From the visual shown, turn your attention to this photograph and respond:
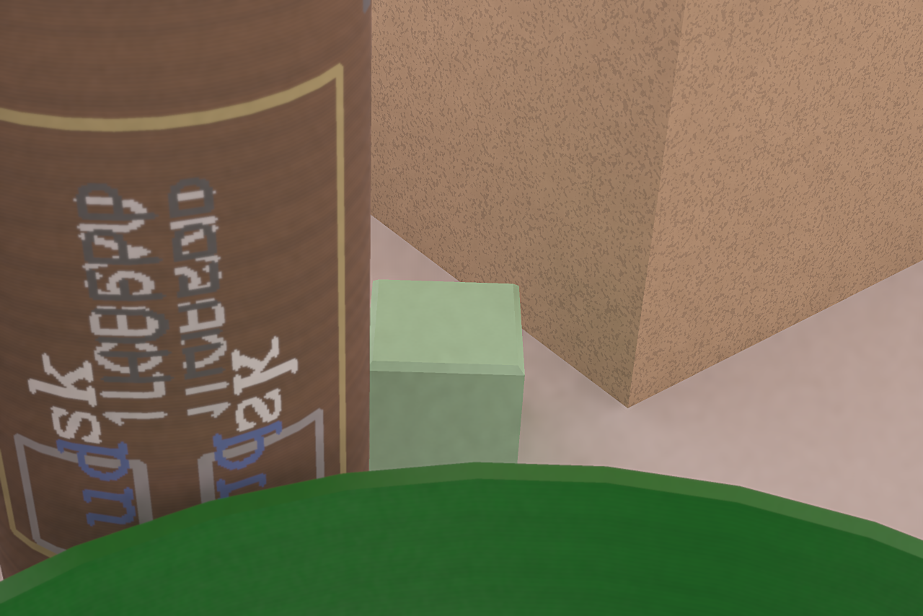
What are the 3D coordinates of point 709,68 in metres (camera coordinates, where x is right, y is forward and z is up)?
(0.043, 0.244, 0.042)

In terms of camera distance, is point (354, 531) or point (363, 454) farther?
point (363, 454)

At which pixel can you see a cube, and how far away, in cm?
[444, 373], 24.4 cm

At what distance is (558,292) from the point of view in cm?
28.6

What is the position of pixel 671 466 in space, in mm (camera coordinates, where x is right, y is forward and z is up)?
(40, 267, -30)

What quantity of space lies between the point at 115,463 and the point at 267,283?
0.096 feet

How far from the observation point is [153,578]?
0.158m

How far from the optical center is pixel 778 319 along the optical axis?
30.2cm

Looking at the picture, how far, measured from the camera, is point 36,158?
0.460 ft

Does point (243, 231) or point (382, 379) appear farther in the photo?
point (382, 379)

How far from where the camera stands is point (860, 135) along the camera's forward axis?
286mm

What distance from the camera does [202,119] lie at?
14.0 cm

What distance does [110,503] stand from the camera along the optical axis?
167 mm

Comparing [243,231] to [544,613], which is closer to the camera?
[243,231]

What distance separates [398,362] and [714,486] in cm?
8.7

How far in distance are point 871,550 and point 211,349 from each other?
3.13 inches

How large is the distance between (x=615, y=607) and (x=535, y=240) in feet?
0.411

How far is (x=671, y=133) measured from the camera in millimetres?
246
